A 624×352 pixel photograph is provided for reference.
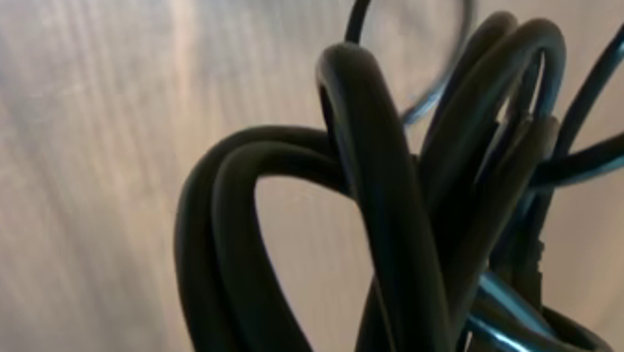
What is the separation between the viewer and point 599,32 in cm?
32.5

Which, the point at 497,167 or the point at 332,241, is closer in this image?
the point at 497,167

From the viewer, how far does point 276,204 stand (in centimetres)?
34.8

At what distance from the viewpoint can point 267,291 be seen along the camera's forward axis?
6.7 centimetres

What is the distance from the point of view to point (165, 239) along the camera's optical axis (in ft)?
1.12

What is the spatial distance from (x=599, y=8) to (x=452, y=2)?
0.09 meters

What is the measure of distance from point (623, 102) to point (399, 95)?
0.556 ft

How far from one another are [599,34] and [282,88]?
0.605 ft

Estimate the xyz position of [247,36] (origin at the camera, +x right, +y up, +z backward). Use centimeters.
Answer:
(-2.7, 6.1, -27.0)

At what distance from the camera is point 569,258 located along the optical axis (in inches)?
19.58

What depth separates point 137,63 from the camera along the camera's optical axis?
0.874 ft

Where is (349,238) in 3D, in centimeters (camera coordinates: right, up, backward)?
(2.5, -4.0, -38.8)

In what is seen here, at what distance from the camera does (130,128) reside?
0.29m

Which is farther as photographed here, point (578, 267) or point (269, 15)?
point (578, 267)

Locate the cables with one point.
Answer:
[399, 341]

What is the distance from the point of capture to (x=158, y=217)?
0.33 m

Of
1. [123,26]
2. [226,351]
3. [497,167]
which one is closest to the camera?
[226,351]
